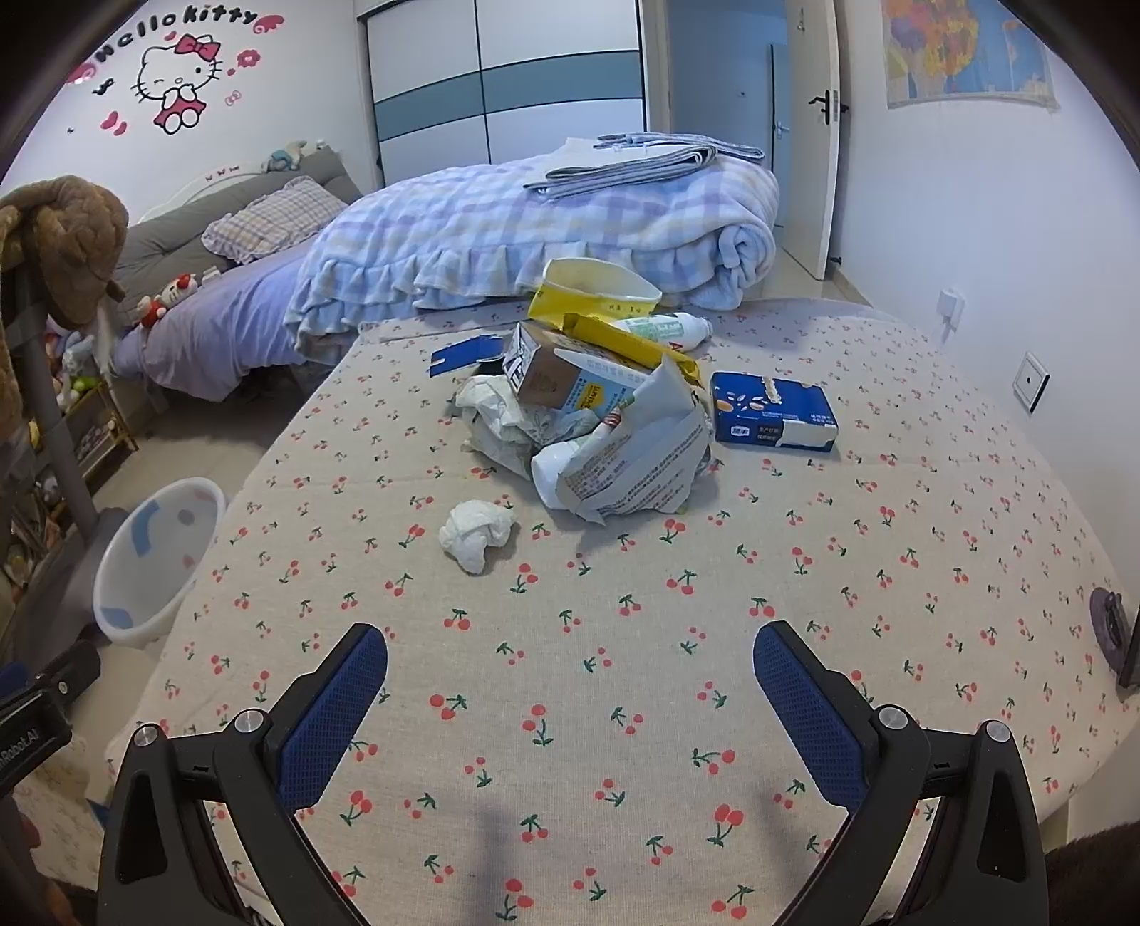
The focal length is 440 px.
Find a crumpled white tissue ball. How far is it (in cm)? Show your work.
Position in the image: (475, 533)
Opposite edges: (452, 558), (497, 504)
Apparent size = sqrt((497 - 452)**2 + (558 - 504)**2) = 70 px
Physical size ~ 3.8 cm
Distance from the camera = focal length * physical size / apparent size = 440 * 3.8 / 70 = 23.9 cm
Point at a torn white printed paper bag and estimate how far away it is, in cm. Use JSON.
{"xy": [628, 464], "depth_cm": 23.4}
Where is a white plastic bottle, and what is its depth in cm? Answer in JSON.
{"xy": [662, 328], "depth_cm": 36.8}
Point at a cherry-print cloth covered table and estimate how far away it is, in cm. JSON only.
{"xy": [641, 641], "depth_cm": 19.5}
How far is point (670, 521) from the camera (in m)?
0.25
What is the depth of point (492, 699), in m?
0.18
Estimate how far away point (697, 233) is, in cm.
36.1
